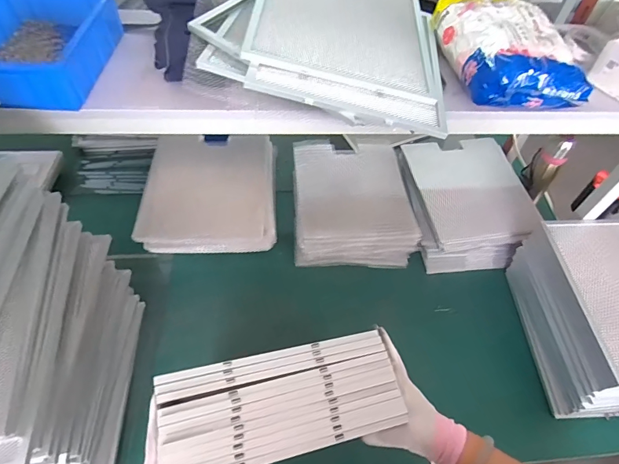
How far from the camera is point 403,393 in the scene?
469 mm

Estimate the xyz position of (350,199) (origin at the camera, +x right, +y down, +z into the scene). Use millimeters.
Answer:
(103, -82, 951)

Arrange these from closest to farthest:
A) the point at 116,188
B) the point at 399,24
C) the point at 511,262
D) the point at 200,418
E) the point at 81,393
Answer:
the point at 200,418
the point at 81,393
the point at 399,24
the point at 511,262
the point at 116,188

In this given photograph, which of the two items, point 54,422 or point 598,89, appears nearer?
point 54,422

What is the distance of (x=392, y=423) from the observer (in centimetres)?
43.7

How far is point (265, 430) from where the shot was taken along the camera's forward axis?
43.7cm

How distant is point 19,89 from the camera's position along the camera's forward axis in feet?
1.703

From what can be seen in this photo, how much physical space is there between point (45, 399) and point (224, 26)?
1.810 feet

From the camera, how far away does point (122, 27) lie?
2.196 ft

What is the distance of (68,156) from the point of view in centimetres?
111.2

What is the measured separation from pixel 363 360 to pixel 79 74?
54.6cm

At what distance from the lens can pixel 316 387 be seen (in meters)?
0.462

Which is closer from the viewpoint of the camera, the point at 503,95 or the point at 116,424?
the point at 503,95

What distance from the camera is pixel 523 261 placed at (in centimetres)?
84.0

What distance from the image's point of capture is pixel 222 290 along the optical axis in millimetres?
936

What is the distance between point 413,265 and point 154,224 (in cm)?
61.8

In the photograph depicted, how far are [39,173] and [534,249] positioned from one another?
46.28 inches

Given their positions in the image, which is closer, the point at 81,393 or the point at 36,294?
the point at 36,294

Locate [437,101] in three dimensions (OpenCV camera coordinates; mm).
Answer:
(186, -189, 543)

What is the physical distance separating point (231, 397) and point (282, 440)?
0.249 feet

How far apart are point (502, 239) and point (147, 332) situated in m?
0.829

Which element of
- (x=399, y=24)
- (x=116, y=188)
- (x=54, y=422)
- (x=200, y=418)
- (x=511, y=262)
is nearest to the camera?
(x=200, y=418)

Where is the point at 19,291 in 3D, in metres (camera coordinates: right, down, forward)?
(-0.359, 0.075, 0.503)
